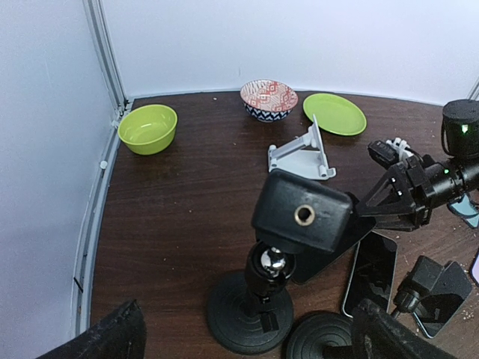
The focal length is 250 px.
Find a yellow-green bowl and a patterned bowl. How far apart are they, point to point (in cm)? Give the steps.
Yellow-green bowl: pixel (147, 130), depth ≈ 46.9 cm
Patterned bowl: pixel (270, 100), depth ≈ 53.8 cm
Offset in the image plane ≈ 26.5 cm
Depth offset = 53.8 - 46.9 = 6.9 cm
Straight-line distance = √(offset in the image plane² + depth offset²) = √(26.5² + 6.9²) = 27.4 cm
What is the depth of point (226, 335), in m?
0.268
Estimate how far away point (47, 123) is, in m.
0.300
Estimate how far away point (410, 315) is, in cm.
29.1
